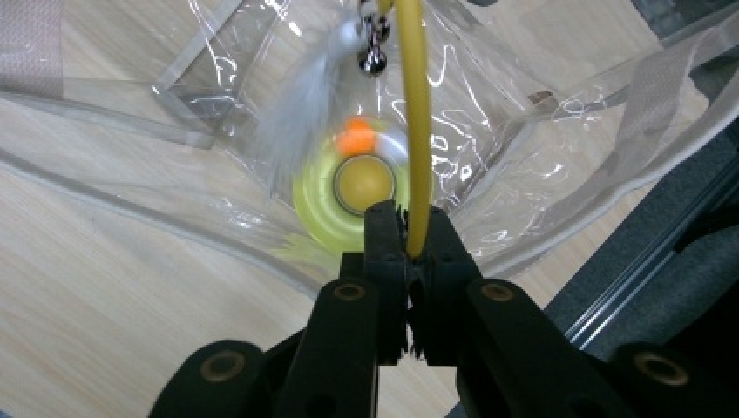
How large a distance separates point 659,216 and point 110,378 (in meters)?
1.340

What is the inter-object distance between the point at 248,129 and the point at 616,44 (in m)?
0.326

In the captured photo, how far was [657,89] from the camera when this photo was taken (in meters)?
0.159

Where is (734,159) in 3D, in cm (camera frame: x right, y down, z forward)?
(108.3, -14.6, 111.6)

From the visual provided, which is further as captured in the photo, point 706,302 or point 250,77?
point 706,302

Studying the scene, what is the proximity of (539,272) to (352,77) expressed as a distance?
0.240 m

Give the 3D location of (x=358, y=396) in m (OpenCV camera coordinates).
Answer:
(-0.001, 0.024, 0.049)

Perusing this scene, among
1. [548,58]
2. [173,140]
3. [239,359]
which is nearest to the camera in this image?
[239,359]

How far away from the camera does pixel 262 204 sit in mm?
305

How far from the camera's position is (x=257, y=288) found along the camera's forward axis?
312 millimetres

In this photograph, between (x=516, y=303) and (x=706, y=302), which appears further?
(x=706, y=302)

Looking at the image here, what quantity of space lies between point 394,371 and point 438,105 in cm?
23.6

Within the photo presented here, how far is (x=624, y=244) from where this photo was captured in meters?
1.103

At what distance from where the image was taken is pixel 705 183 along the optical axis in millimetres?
1114

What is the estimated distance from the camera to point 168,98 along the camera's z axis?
0.932 ft

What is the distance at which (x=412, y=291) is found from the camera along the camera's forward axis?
3.53 inches

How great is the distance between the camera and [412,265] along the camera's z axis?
0.089 meters
